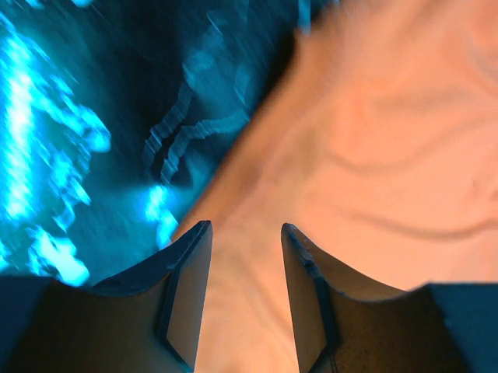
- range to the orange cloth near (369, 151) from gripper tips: 10.9 cm.
